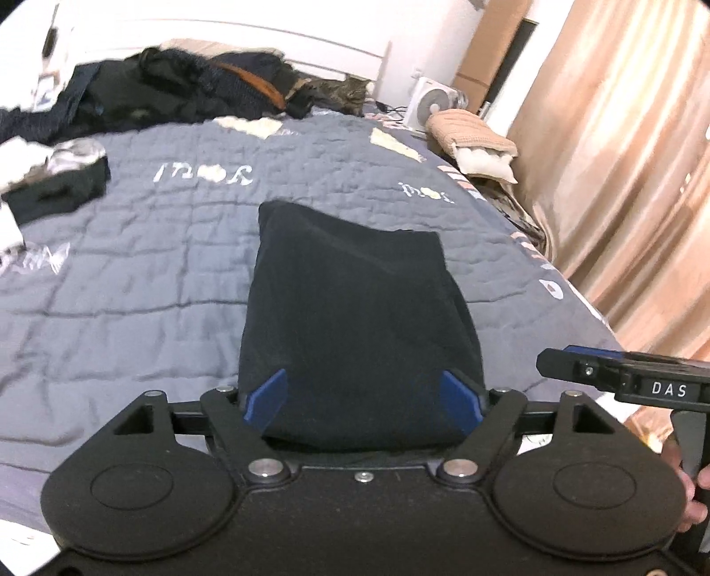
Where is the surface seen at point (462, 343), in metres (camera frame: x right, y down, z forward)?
(0.102, 0.052, 0.332)

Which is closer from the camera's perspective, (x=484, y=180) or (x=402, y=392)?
(x=402, y=392)

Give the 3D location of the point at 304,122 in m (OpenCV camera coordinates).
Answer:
(-0.200, -0.572, 0.992)

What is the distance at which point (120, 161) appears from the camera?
1.558 feet

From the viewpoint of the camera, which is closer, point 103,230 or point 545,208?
point 103,230

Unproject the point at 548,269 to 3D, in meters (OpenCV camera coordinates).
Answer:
(0.465, -0.062, 0.748)

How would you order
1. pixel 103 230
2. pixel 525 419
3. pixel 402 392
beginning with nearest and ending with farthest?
pixel 525 419, pixel 402 392, pixel 103 230

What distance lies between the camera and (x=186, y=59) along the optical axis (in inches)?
26.58

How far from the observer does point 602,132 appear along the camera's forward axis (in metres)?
1.057

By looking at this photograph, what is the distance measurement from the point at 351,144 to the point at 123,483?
1016 mm

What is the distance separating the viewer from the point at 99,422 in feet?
0.642

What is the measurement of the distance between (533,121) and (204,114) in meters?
1.551

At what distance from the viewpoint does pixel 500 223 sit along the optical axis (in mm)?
853

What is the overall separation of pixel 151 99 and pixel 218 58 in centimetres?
35.2

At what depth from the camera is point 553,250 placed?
1408 mm

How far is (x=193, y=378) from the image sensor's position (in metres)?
0.263

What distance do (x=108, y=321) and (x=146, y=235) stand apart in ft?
0.511

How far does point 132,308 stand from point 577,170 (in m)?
1.645

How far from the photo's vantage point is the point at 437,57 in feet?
5.631

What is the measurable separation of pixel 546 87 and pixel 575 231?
80.1 centimetres

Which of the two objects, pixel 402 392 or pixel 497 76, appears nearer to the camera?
pixel 402 392

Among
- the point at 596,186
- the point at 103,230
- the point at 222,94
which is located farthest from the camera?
the point at 596,186

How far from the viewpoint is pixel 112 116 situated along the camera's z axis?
526 mm
